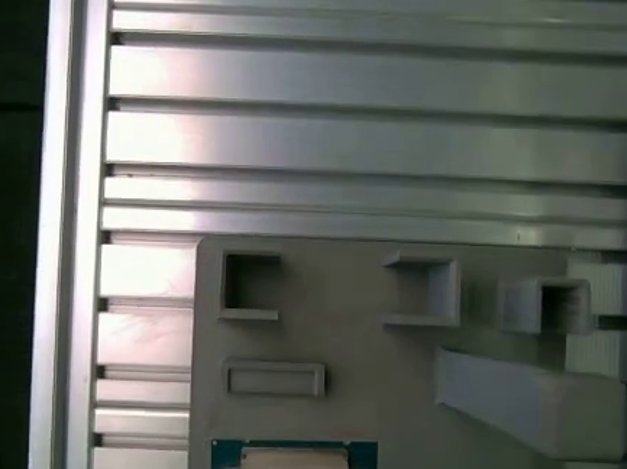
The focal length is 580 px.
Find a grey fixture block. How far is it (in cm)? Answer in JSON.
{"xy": [565, 414], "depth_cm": 19.4}
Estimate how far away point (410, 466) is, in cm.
33.3
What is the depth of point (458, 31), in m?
0.345
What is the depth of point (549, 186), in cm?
34.5
